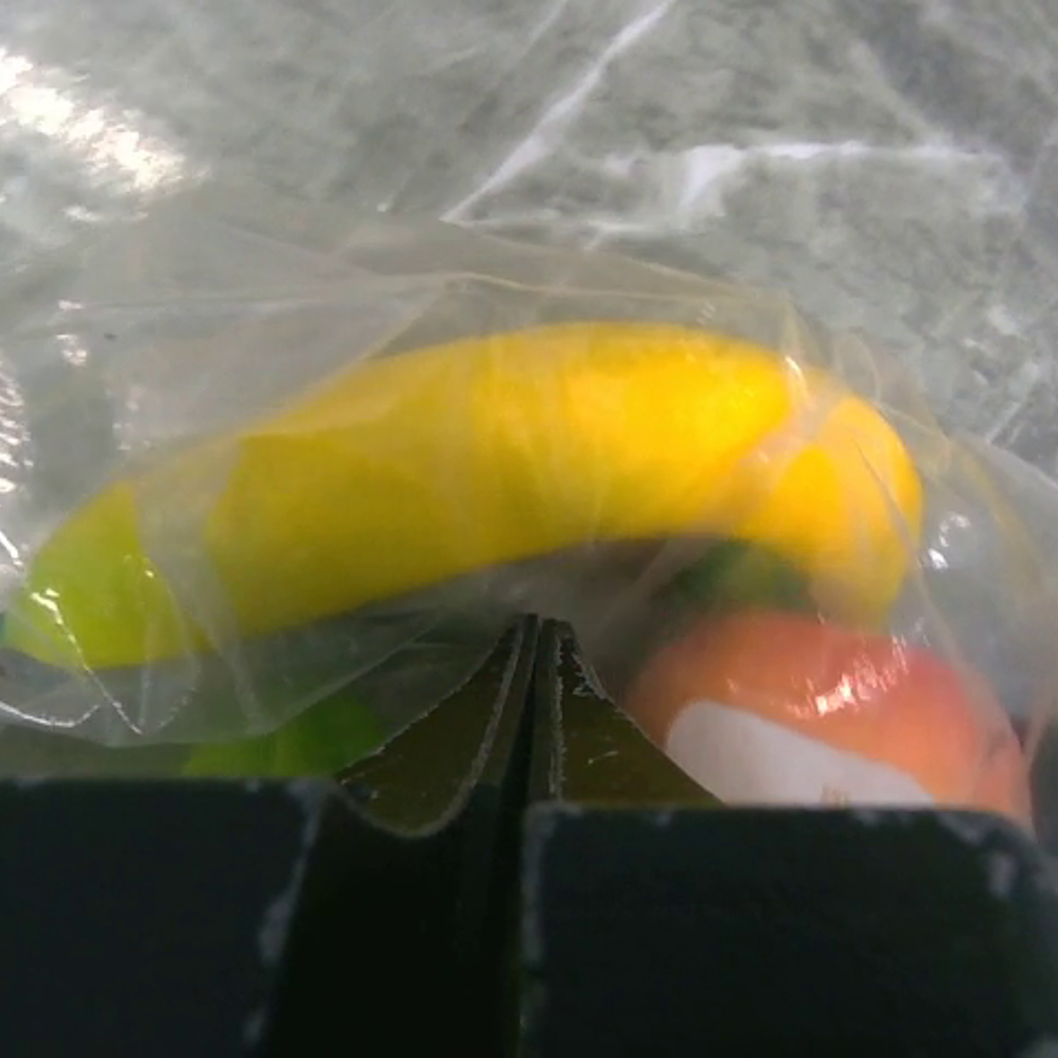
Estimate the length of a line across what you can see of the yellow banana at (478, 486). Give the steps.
True span: about 14.8 cm
Opposite edges: (76, 512), (908, 459)
Span in the image = sqrt((908 - 76)^2 + (512 - 459)^2) = 834 px
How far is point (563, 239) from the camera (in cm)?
15.0
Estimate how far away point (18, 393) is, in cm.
11.9
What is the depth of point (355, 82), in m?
0.129
